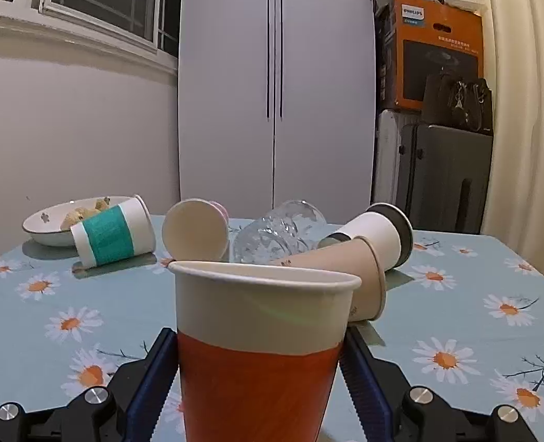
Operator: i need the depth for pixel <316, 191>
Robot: 63.4 inches
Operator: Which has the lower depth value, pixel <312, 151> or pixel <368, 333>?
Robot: Pixel <368, 333>
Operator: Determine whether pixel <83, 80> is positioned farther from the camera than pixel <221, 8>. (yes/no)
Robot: No
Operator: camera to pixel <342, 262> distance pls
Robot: 8.9 inches
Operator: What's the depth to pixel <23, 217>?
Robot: 25.6 inches
